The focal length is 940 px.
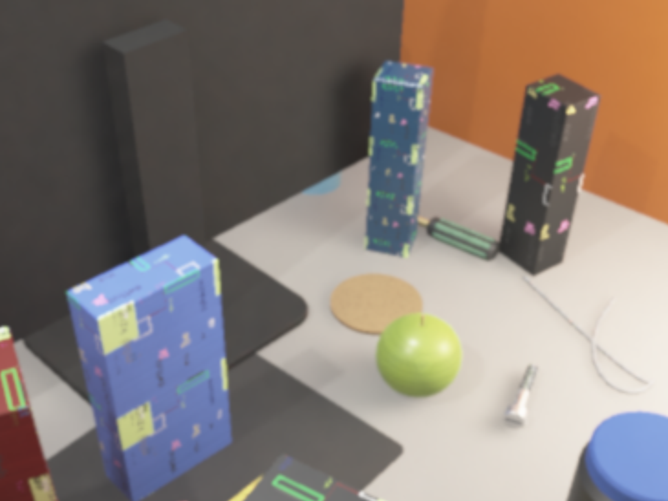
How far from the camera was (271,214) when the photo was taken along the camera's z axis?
39.17 inches

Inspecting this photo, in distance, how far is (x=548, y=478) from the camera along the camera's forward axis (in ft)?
2.341

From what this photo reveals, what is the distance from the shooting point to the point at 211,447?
71.7cm

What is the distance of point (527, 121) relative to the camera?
2.805ft

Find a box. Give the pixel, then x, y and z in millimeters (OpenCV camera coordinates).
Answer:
(396, 156), at (57, -85, 875)

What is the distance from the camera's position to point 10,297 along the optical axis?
2.285ft

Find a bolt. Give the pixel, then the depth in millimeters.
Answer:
(518, 410), 745 millimeters

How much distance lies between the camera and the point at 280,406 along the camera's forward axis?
30.20 inches

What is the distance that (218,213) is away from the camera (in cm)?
82.6
